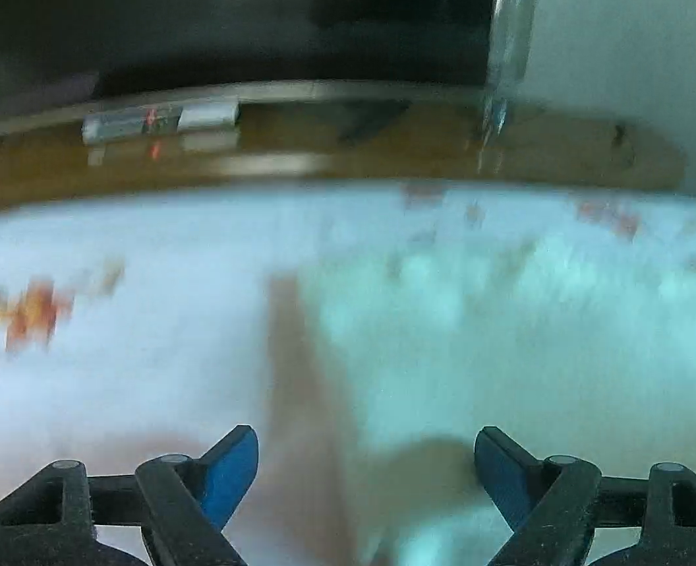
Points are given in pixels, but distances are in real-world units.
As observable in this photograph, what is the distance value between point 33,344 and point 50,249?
0.300 feet

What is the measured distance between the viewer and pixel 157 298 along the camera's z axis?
216 millimetres

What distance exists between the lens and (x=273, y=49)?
661 mm

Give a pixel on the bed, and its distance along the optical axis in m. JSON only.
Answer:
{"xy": [70, 389], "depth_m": 0.165}

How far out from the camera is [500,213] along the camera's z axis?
0.306m

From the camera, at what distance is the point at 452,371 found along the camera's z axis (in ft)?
0.588

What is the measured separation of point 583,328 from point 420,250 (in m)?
0.095

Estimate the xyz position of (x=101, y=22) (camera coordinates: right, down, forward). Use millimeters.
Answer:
(-375, -399, 600)

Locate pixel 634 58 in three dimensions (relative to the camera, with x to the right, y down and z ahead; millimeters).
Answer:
(636, -518, 884)

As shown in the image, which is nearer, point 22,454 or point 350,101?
point 22,454

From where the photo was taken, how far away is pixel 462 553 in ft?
0.382

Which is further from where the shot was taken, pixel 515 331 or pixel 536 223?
pixel 536 223

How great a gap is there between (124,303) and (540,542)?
0.665ft

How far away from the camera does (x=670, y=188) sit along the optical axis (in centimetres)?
67.9

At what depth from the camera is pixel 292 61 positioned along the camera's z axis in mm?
673

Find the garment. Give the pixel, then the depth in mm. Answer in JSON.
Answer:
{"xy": [532, 337], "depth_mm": 197}

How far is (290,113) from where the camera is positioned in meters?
0.759

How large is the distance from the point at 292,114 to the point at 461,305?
24.49 inches

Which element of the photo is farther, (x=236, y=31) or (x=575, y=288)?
(x=236, y=31)
